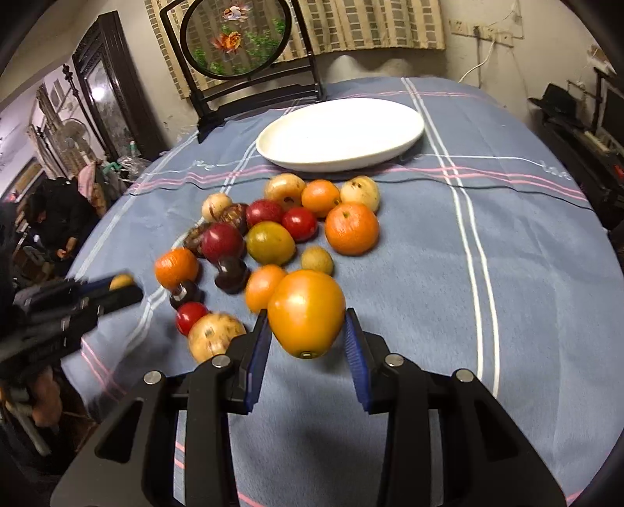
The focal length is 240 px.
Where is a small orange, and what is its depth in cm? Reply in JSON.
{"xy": [321, 196], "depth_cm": 22.2}
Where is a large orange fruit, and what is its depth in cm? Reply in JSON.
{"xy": [351, 227], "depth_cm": 18.4}
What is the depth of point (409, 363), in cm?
7.1
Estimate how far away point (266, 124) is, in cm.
47.9
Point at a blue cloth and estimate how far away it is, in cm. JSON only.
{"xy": [501, 282], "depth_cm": 14.2}
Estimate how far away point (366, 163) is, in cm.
25.3
